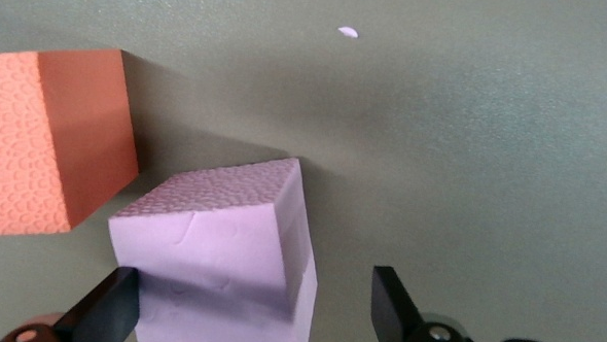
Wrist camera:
**Question:** If I tell a helper to swap the pink block at pixel column 217, row 239 with the red-orange block at pixel column 43, row 151, in which direction would they carry the red-orange block at pixel column 43, row 151 across the image, left or right?
**Answer:** Right.

**Question:** Tap the red-orange block at pixel column 43, row 151 on its left side, camera view. Does the red-orange block at pixel column 43, row 151 end up farther or closer, relative to the pink block at pixel column 217, row 239?
**Answer:** Closer.

**Question:** Turn the image a quarter turn counterclockwise. Which of the red-orange block at pixel column 43, row 151 or the pink block at pixel column 217, row 239 would then be further right?
**Answer:** The pink block.

